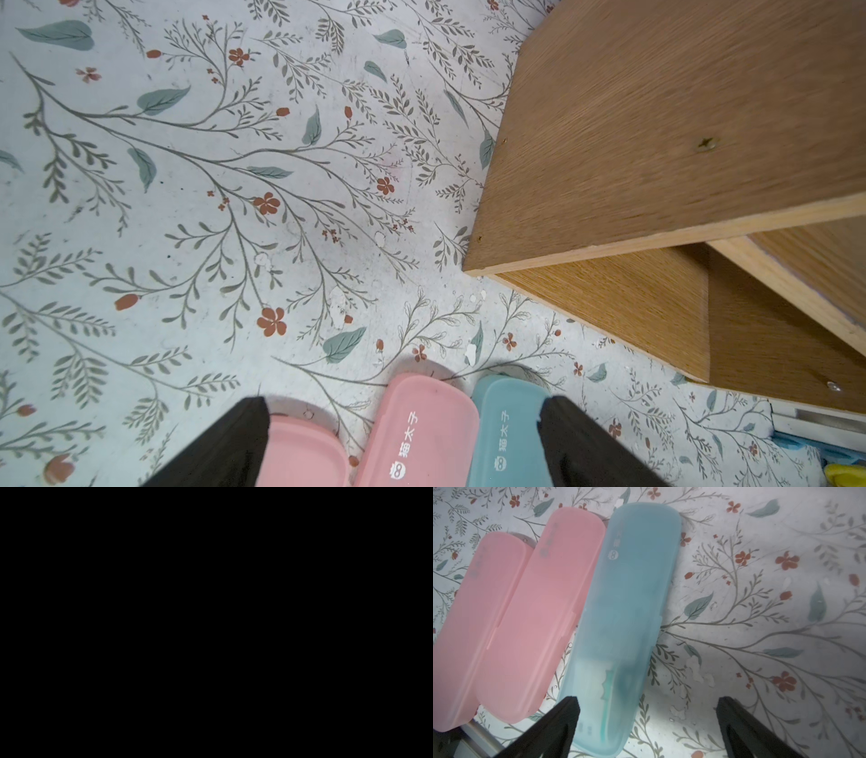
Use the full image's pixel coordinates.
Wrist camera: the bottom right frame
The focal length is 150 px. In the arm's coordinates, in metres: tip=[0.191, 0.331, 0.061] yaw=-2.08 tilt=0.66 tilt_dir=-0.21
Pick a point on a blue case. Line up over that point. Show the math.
Blue case: at (627, 609)
Going straight down, the gripper lands at: (660, 687)
Error right in the picture ~ -0.027 m
Error up in the picture ~ 0.066 m
Picture right, in the arm's axes = (cos(yaw), sin(yaw)) = (cos(-2.08), sin(-2.08)) = (-0.487, -0.873)
Picture up, in the arm's axes = (-sin(yaw), cos(yaw)) = (0.873, -0.487)
Move = error right * picture right + error up * picture up = -0.027 * (-0.487, -0.873) + 0.066 * (0.873, -0.487) = (0.071, -0.009) m
New position = tip + move = (0.191, 0.331) + (0.071, -0.009) = (0.262, 0.322) m
Distance to move = sqrt(0.071**2 + (-0.009)**2) = 0.072 m
Lined up to begin with (within 0.02 m)? 0.072 >= 0.02, so no
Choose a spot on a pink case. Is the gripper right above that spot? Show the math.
Pink case: at (545, 618)
Going straight down, the gripper lands at: (660, 687)
Error right in the picture ~ -0.116 m
Error up in the picture ~ 0.060 m
Picture right, in the arm's axes = (cos(yaw), sin(yaw)) = (cos(-2.08), sin(-2.08)) = (-0.487, -0.873)
Picture up, in the arm's axes = (-sin(yaw), cos(yaw)) = (0.873, -0.487)
Move = error right * picture right + error up * picture up = -0.116 * (-0.487, -0.873) + 0.060 * (0.873, -0.487) = (0.109, 0.072) m
New position = tip + move = (0.191, 0.331) + (0.109, 0.072) = (0.300, 0.403) m
Distance to move = sqrt(0.109**2 + 0.072**2) = 0.131 m
Lined up (within 0.02 m)? 0.131 >= 0.02, so no
